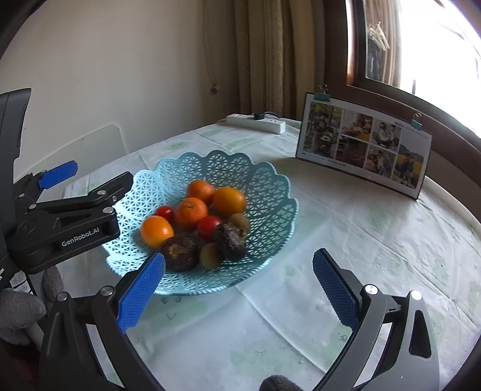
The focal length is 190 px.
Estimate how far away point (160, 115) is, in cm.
69.0
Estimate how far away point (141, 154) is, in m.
0.418
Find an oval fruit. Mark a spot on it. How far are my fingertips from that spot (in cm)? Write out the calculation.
Where the fingertips would meet: pixel (240, 249), depth ≈ 12.9 cm
Oval fruit: pixel (199, 189), depth ≈ 23.1 cm
Ahead = object depth - fingertip depth = 23.1 - 12.9 = 10.2 cm
Right of the fingertips ≈ -5.1 cm
Down from the fingertips ≈ -4.8 cm
Straight-line distance = sqrt(ahead^2 + right^2 + down^2) = sqrt(10.2^2 + (-5.1)^2 + (-4.8)^2) = 12.4 cm
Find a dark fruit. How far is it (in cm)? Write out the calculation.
Pixel: (229, 236)
Edges: (230, 223), (231, 260)
Apparent span = sqrt((231 - 230)^2 + (260 - 223)^2) = 37 px
Real span ≈ 3.4 cm
Depth = focal length * real span / apparent span = 190 * 3.4 / 37 = 17.5 cm
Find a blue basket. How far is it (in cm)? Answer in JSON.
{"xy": [271, 212], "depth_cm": 20.9}
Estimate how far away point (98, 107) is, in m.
0.499
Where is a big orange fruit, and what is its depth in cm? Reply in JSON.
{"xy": [156, 230], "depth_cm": 18.2}
